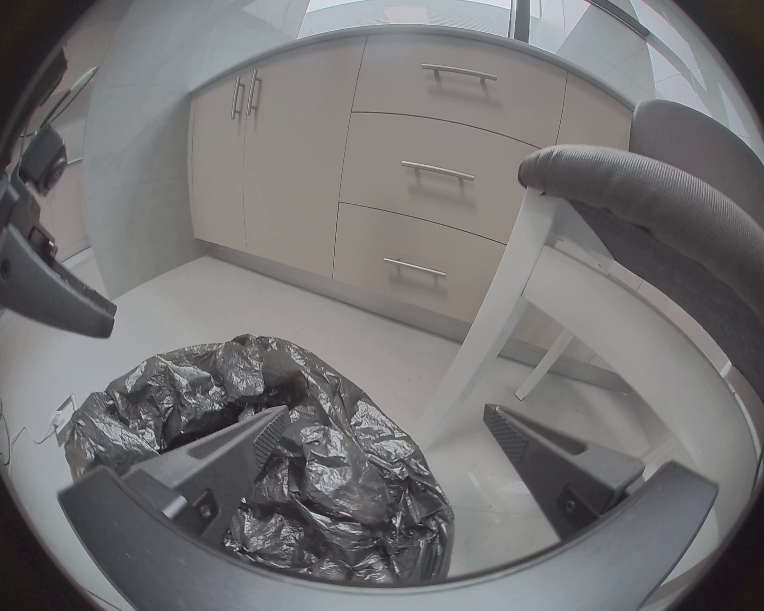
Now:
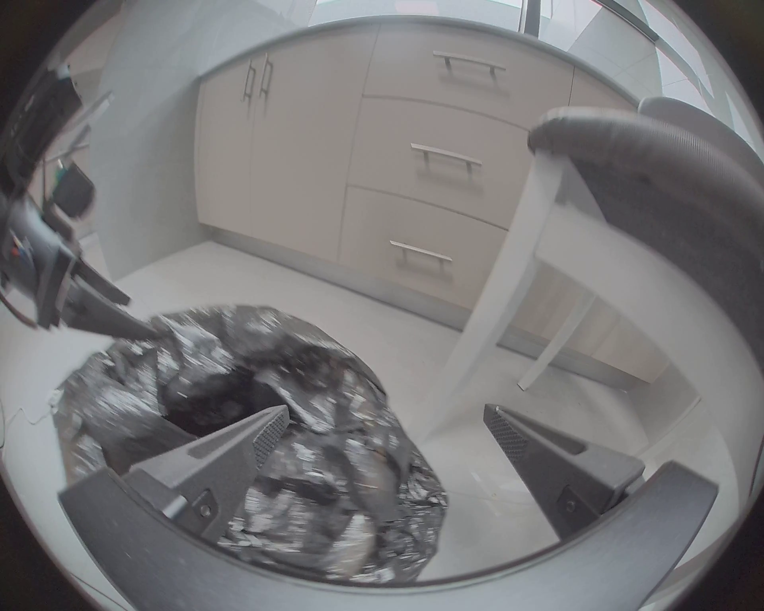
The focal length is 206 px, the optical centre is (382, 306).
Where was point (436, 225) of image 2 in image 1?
[430, 241]
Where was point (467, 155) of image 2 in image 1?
[459, 169]
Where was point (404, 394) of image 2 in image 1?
[402, 410]
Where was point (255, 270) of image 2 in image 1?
[252, 286]
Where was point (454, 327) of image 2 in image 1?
[453, 339]
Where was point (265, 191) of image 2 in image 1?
[259, 208]
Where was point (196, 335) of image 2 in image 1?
[191, 374]
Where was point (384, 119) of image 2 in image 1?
[374, 134]
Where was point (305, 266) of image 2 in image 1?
[301, 281]
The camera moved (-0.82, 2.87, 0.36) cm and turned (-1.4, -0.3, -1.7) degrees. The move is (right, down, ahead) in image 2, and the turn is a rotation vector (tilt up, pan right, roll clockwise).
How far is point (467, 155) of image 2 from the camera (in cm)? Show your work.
In image 1: (459, 169)
Lens distortion: too large to triangulate
Depth by eye ≈ 35.9 cm
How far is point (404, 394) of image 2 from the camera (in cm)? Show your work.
In image 1: (402, 410)
Lens distortion: too large to triangulate
Depth by eye ≈ 41.6 cm
